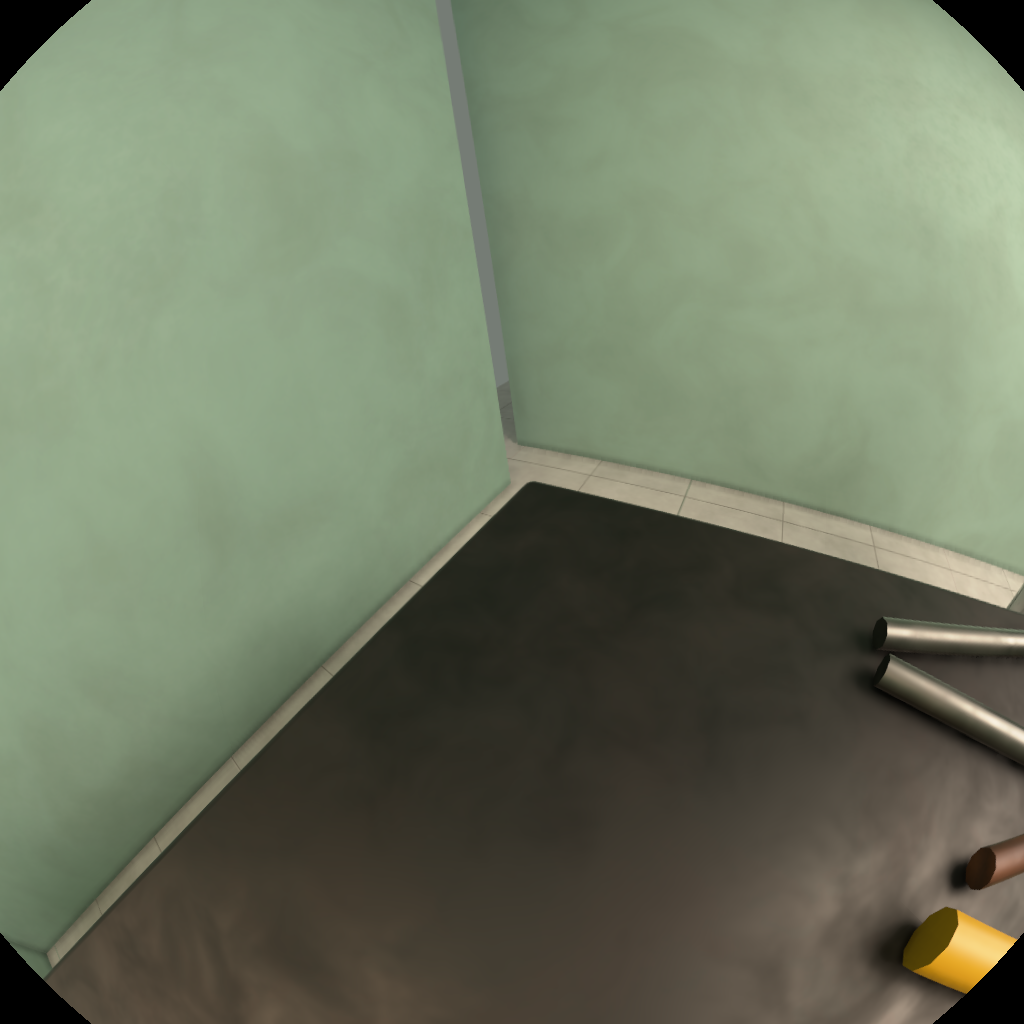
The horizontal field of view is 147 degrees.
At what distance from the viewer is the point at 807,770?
13.7 centimetres

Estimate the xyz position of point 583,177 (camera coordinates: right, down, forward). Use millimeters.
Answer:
(280, -1310, 1162)

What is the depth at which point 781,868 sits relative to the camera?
10.1 centimetres

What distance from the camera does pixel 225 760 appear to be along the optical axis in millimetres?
828

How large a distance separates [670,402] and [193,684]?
194.9cm

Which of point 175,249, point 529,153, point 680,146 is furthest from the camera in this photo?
point 529,153

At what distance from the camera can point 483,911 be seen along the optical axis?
11.4 centimetres

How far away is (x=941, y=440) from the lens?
2.908 feet

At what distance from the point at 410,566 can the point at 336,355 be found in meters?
0.782

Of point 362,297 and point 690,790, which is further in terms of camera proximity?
point 362,297

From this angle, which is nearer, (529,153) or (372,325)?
(372,325)

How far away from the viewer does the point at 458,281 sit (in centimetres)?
124.3

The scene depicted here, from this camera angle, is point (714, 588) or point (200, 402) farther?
point (200, 402)

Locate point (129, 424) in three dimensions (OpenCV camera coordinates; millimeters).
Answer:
(-786, -180, 538)

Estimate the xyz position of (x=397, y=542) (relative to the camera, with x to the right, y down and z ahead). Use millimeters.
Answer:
(-393, 105, 1331)

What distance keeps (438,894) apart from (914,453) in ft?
6.212

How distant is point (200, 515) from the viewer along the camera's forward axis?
2.399 ft

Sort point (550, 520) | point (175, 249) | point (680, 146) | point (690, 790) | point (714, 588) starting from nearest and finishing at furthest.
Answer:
point (690, 790)
point (714, 588)
point (550, 520)
point (175, 249)
point (680, 146)

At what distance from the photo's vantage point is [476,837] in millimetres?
146

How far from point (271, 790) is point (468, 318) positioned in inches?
57.74

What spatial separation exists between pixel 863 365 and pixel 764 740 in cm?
156.5

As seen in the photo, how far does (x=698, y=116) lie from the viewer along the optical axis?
31.04 inches

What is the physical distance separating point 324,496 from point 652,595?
100.3cm
